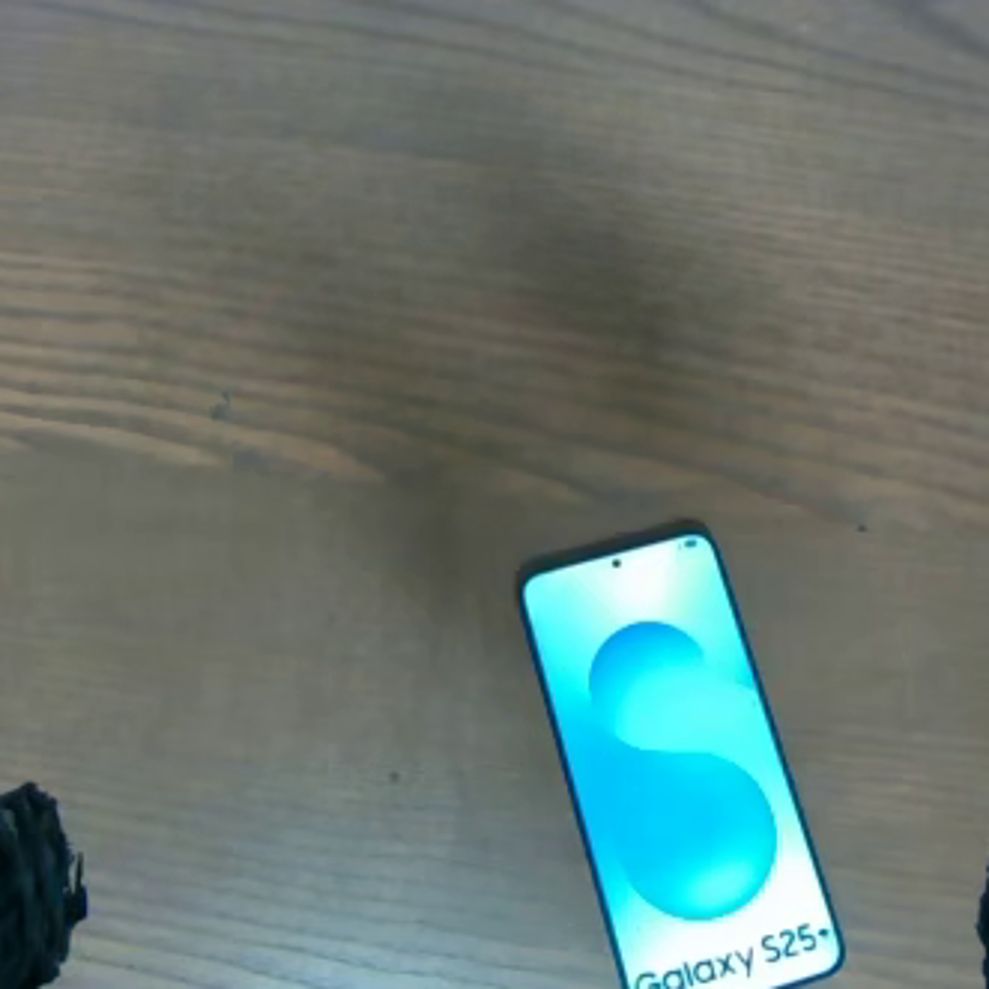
From the jaws, how far left or right is the phone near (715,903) (centimeters)? Digits only. Use signs: + is right.
6

Robot self-check: advance 30 cm in gripper direction; still short of the phone?
no

How far should the fingers shift up or down, in the wrist frame, to be in line with the phone (centimeters)? Digits only. Positive means down.
18

